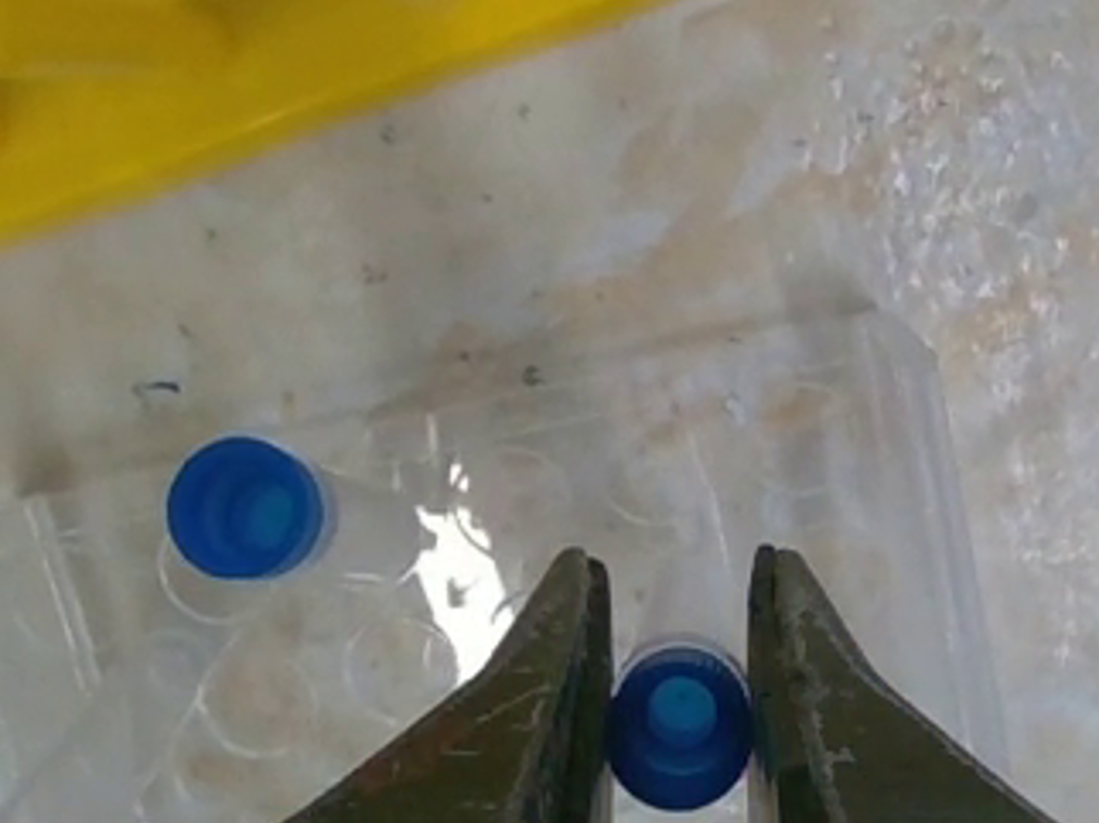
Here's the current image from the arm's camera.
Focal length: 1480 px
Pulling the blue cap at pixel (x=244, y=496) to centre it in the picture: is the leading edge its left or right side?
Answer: right
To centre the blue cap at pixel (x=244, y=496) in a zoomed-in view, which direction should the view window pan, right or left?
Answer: left
